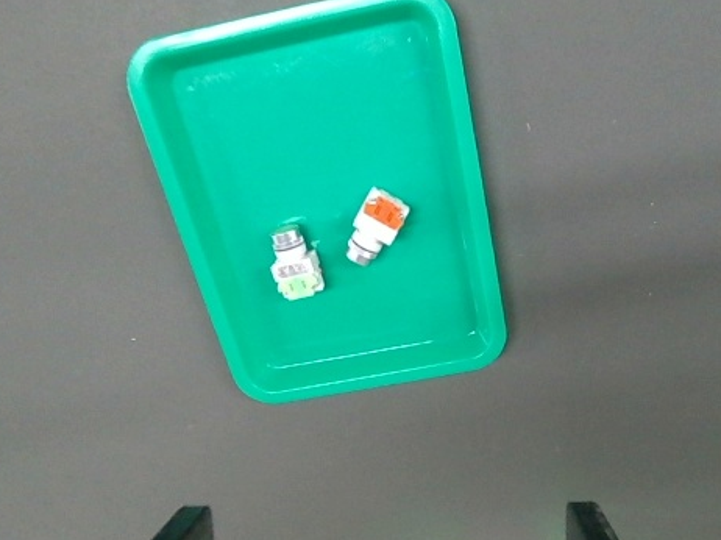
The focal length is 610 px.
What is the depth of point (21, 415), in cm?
62.8
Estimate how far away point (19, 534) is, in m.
0.690
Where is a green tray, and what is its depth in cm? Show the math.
Position in the image: (275, 114)
Opposite edges: (283, 11), (358, 389)
Span in the image = √((358 − 283)² + (389 − 11)²) = 385 px
Physical span ≈ 33.2 cm
Depth = focal length × physical span ÷ span in the image = 610 × 33.2 ÷ 385 = 52.6 cm
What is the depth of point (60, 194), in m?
0.538
